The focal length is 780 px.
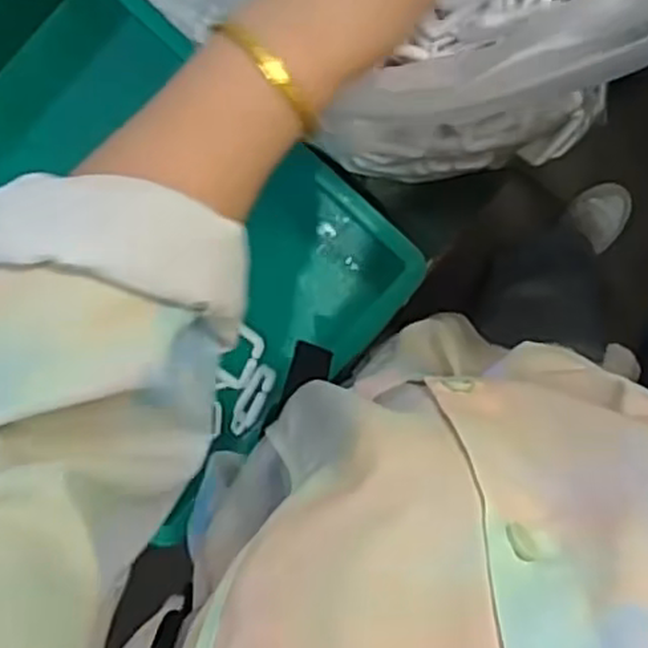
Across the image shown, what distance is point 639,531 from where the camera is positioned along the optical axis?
22.3cm

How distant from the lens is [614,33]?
34.8 cm

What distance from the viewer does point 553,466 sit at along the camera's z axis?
25.7 centimetres

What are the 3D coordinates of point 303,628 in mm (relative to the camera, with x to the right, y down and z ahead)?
(-4, 76, 204)

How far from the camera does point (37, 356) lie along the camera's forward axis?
276mm

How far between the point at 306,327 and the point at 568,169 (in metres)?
0.866

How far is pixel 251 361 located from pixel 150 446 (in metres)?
0.275

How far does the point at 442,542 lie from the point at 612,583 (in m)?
0.048

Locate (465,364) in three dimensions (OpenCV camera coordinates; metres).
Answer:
(0.080, 0.022, 0.433)

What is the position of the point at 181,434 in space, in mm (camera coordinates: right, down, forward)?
(-58, 45, 335)

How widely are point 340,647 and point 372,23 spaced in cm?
25.0

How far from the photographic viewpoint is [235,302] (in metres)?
0.326

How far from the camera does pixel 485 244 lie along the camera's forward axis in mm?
1238

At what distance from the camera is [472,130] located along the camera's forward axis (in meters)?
0.443

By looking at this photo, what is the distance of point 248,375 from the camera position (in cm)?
60.0

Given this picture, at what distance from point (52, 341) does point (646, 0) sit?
0.963ft

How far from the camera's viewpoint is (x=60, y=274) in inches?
11.22
